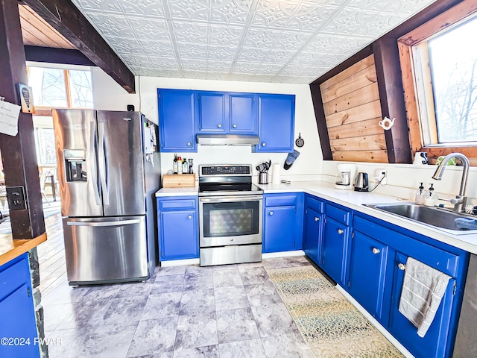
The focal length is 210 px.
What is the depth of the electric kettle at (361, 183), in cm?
237.7
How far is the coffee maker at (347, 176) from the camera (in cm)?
257.4
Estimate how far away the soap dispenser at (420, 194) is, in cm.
175.4
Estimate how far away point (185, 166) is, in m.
2.883
